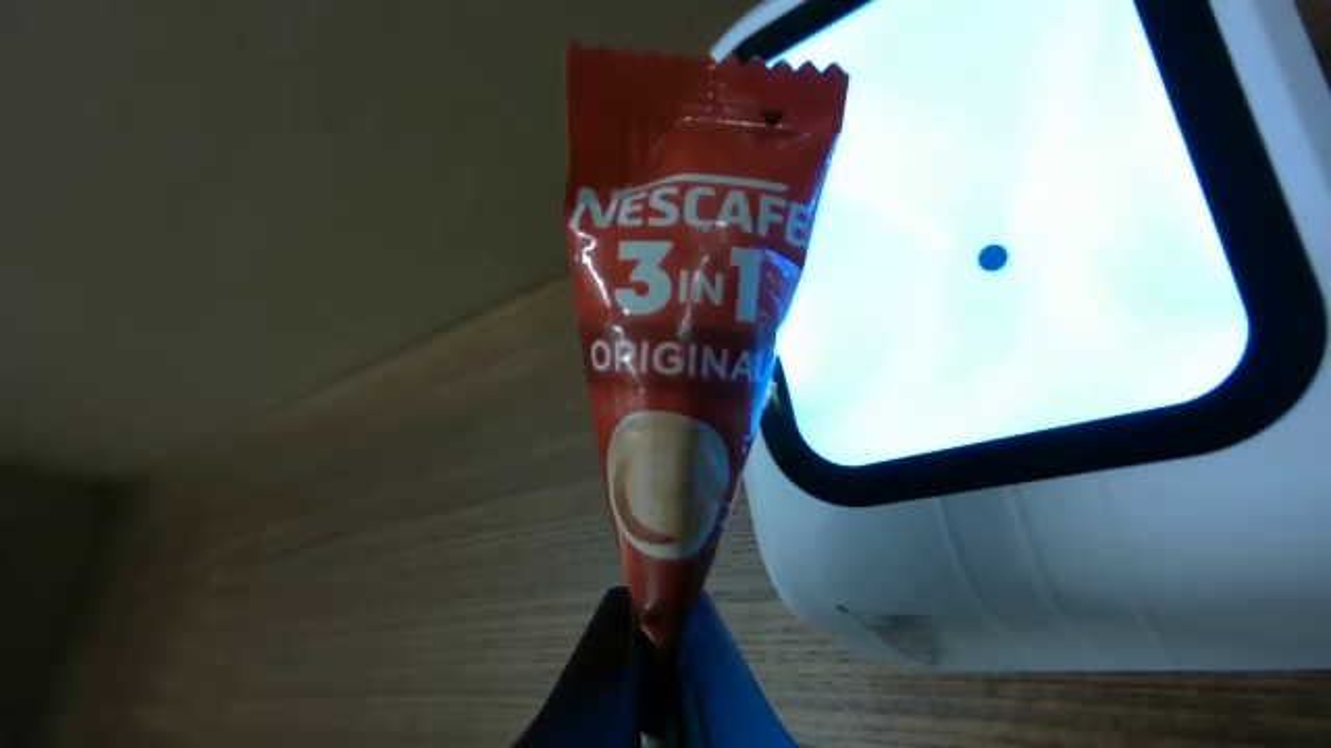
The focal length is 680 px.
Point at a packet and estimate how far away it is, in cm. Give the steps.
Pixel: (699, 134)
Edge pixels: (661, 648), (708, 60)
Size in pixels = sqrt((708 - 661)^2 + (648 - 60)^2) = 590 px
True size ≈ 6.7 cm
Distance = focal length * true size / size in pixels = 680 * 6.7 / 590 = 7.7 cm
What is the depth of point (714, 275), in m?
0.07
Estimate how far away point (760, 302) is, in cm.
7.6
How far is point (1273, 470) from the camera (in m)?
0.08
